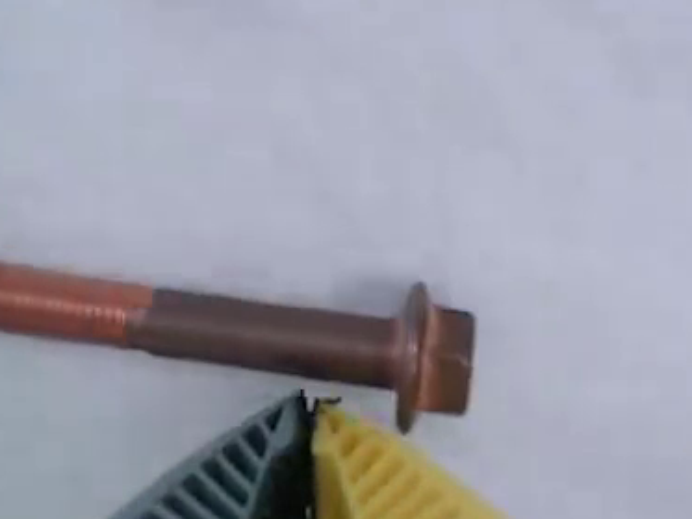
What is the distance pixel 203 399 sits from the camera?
0.507ft

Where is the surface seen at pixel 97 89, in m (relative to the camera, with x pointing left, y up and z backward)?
(0.039, 0.027, -0.134)

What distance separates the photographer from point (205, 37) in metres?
0.131

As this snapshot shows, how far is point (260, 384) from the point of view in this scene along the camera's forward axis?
0.501 feet

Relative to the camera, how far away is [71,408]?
15.5 centimetres

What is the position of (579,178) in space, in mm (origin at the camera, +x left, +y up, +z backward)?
(-39, 14, -140)

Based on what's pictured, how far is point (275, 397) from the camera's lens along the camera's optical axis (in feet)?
0.501

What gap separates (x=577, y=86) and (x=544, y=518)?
0.277ft

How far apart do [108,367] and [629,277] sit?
0.095 m

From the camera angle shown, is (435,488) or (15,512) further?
(15,512)

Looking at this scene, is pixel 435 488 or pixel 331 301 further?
pixel 331 301

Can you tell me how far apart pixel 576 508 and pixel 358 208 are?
0.248 feet

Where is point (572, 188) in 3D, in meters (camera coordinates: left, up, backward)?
(-0.038, 0.012, -0.141)

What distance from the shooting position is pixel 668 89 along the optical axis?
136mm

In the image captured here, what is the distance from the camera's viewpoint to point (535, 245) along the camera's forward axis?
0.474ft

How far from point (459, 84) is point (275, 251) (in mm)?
41

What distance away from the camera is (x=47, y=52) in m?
0.132

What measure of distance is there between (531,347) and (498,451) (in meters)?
0.023

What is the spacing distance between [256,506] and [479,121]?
71 millimetres

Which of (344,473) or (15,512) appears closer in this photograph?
(344,473)

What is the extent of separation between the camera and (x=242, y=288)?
147 mm
